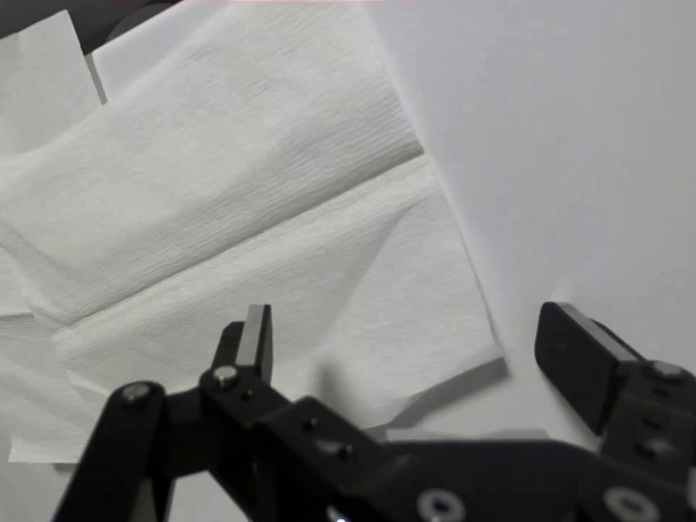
Relative to the camera, the spot at pixel (x=578, y=303) sits at a depth of 156mm.
Between the spot at pixel (x=454, y=480) and the spot at pixel (x=481, y=196), the one closer to the camera is the spot at pixel (x=454, y=480).
The spot at pixel (x=306, y=239) has a depth from the camera of 180mm.
